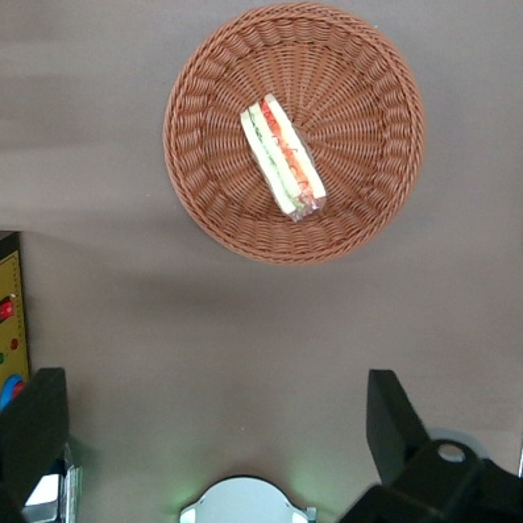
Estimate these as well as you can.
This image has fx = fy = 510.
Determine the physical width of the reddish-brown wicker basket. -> 29.1 centimeters.
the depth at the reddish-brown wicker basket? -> 60.4 centimeters.
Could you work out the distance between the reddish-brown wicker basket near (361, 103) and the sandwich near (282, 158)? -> 13.6 centimeters.
